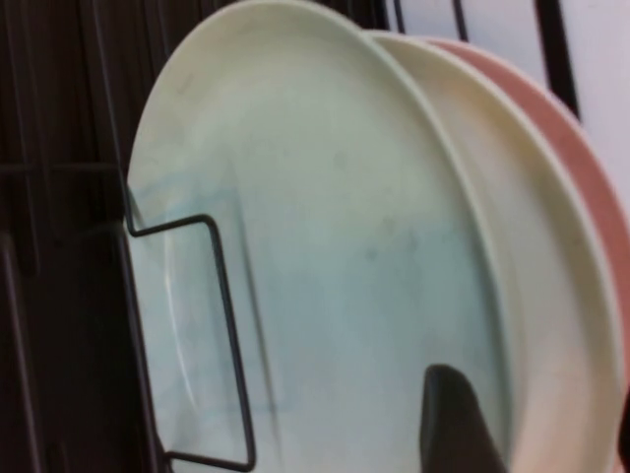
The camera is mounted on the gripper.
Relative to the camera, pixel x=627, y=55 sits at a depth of 25.1 centimetres.
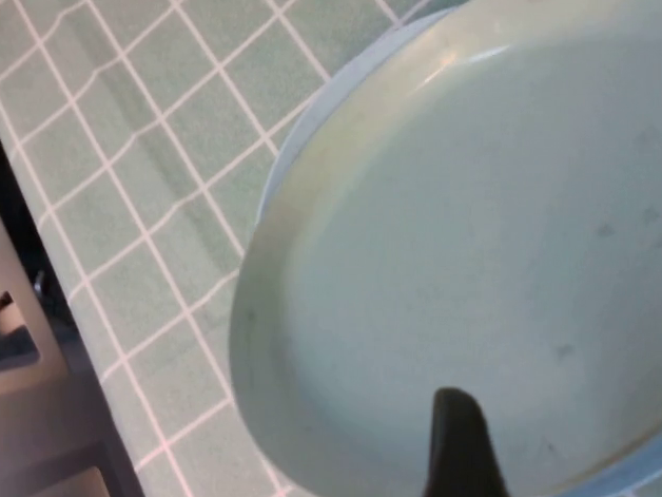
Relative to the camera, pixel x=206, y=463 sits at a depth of 28.8 centimetres.
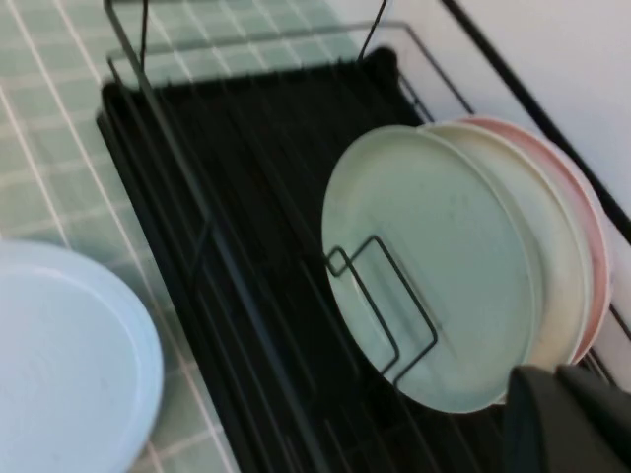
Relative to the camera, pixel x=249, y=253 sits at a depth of 44.7 centimetres.
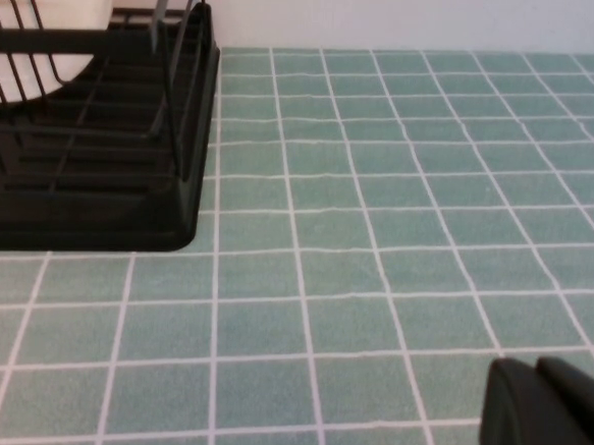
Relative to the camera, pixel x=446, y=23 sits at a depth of 50.2 centimetres.
